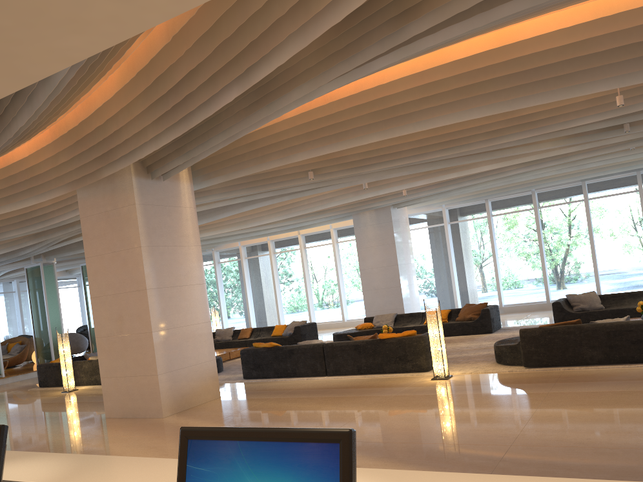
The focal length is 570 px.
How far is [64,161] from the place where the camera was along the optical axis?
834cm

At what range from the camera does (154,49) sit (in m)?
5.45

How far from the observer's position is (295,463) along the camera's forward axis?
1329 mm

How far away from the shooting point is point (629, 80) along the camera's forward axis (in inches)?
273

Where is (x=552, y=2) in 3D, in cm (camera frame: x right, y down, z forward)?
(193, -198, 483)

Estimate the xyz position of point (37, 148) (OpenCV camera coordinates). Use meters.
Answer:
(-3.82, -1.25, 7.94)

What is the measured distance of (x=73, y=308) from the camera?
26.7 meters

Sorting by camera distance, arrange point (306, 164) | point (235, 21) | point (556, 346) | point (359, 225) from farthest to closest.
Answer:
1. point (359, 225)
2. point (306, 164)
3. point (556, 346)
4. point (235, 21)

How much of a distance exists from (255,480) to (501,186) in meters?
16.2

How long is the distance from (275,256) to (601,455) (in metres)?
17.8

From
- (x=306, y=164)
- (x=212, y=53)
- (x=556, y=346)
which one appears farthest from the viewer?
(x=306, y=164)

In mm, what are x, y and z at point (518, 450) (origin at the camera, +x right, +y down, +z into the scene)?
(1660, 1770, 4691)

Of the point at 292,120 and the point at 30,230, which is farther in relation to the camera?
the point at 30,230

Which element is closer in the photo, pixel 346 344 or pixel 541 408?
pixel 541 408

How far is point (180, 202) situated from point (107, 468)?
7.42m

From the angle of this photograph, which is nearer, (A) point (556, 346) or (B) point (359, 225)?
(A) point (556, 346)

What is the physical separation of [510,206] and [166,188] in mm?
11557

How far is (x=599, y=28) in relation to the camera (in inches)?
240

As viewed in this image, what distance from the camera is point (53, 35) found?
6.82ft

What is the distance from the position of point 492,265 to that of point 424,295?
96.4 inches

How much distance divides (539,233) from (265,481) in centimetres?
1657

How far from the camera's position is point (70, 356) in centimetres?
1270

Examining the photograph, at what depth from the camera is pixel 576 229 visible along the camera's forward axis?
16286 millimetres
